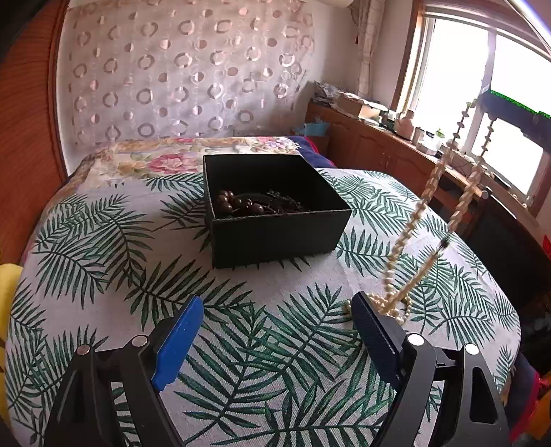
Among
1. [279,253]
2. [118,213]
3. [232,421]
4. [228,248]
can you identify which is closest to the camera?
[232,421]

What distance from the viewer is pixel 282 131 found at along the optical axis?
2121mm

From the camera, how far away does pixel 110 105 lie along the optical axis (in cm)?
128.1

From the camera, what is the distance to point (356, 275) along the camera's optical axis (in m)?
0.21

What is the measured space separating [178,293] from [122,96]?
6.640ft

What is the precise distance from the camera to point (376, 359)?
0.234 feet

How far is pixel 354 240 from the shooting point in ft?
0.82

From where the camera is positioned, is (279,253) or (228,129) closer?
(279,253)

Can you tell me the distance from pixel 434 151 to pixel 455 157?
19.8cm

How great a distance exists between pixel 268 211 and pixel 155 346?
173 mm

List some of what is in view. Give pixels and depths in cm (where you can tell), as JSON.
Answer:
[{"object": "palm-leaf bedspread", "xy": [243, 298], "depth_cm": 17.0}, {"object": "pearl necklace", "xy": [402, 240]}, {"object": "bright window", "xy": [457, 84]}, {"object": "wooden cabinet", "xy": [378, 148], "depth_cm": 140.4}, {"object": "black box", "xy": [278, 234], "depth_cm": 18.3}]

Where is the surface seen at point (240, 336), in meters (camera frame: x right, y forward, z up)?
(-0.026, 0.144, -0.082)

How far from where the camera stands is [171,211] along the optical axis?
0.24m

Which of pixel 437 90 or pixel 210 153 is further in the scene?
pixel 437 90

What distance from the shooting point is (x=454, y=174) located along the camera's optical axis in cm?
95.9

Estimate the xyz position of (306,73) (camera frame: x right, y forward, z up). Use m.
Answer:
(0.304, 1.801, 1.500)

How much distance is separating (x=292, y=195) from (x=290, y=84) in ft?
6.63

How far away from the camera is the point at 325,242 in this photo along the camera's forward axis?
212 millimetres
